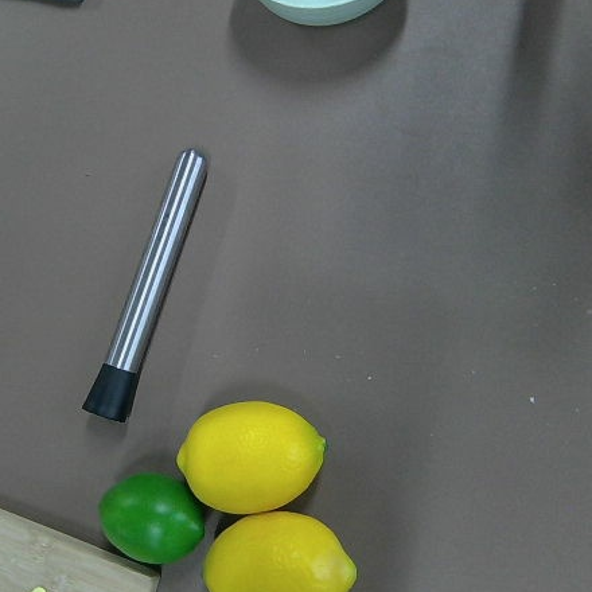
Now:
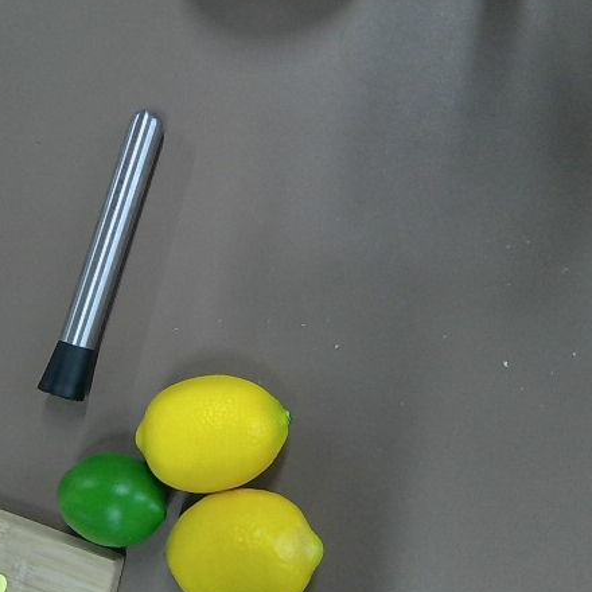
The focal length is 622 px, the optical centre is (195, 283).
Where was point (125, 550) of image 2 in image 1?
[161, 568]
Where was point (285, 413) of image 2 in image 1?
[322, 440]
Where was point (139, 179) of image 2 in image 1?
[184, 213]
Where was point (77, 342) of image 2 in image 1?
[121, 365]
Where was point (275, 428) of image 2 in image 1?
[312, 454]
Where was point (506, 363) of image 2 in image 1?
[532, 399]
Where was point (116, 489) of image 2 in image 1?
[157, 507]
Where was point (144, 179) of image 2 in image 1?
[189, 213]
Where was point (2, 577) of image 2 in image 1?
[41, 590]
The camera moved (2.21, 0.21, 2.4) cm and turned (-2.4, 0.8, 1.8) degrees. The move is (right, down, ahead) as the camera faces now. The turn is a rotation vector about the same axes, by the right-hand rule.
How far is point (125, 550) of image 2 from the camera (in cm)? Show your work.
Same point in image 1: (161, 568)
Lens distortion: small
Corrected for the turn = (161, 568) rotated by (2.4, -0.8, -1.8) degrees = (161, 538)
Disparity in x = 161 − 125 = 36 px
Pixels from centre = 161 − 195 = -34 px
Depth = (focal length × move right − pixels from centre × move ahead) ÷ disparity = (622 × 2.21 − (-34) × 2.4) ÷ 36 = (1374.62 − (-81.6)) ÷ 36 = 1456.22 ÷ 36 = 40.5 cm
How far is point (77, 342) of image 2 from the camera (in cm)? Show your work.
Same point in image 1: (121, 365)
Lens distortion: small
Corrected for the turn = (121, 365) rotated by (2.4, -0.8, -1.8) degrees = (115, 341)
Disparity in x = 115 − 77 = 38 px
Pixels from centre = 115 − 195 = -80 px
Depth = (focal length × move right − pixels from centre × move ahead) ÷ disparity = (622 × 2.21 − (-80) × 2.4) ÷ 38 = (1374.62 − (-192)) ÷ 38 = 1566.62 ÷ 38 = 41.2 cm
